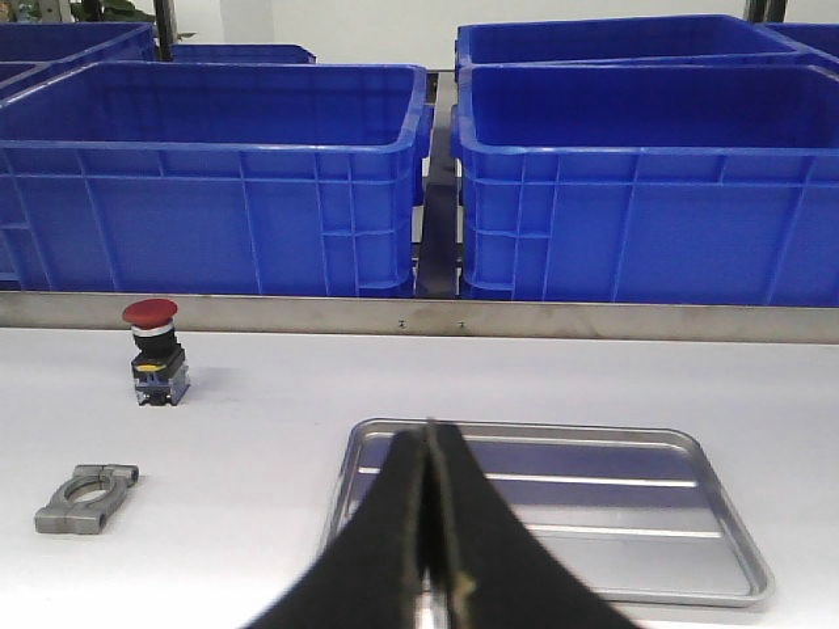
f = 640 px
how far up or down should you move the gripper, in its own frame, to line up on the silver tray near (x=627, y=505), in mm? Answer: Down: 175 millimetres
Could you tell me how far to the left or right the silver tray near (x=627, y=505) is from the fingers, in mm? Answer: Right: 122 millimetres
Measured only along the gripper's pointing direction, how far away from the fingertips is the silver tray near (x=627, y=505), in mm? Answer: 213 millimetres
